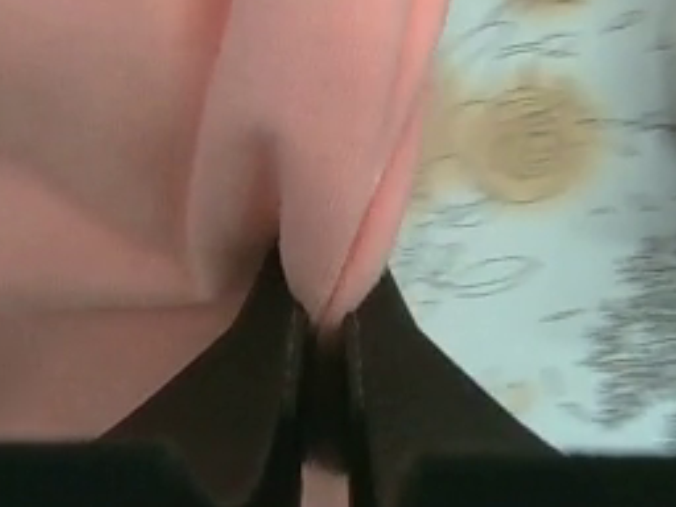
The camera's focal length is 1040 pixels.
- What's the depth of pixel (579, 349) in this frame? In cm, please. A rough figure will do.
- It's about 25 centimetres away.
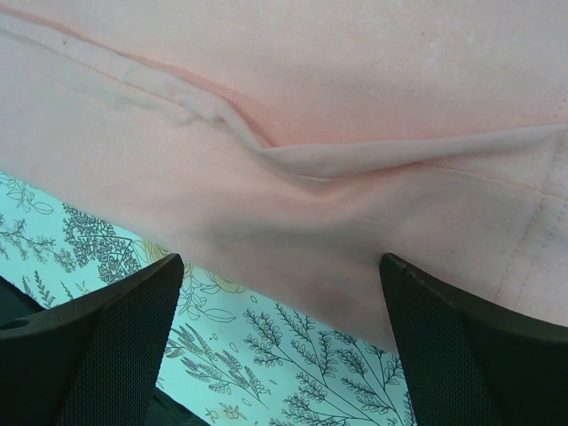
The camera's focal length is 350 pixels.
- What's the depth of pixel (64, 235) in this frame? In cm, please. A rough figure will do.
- It's about 24 centimetres away.
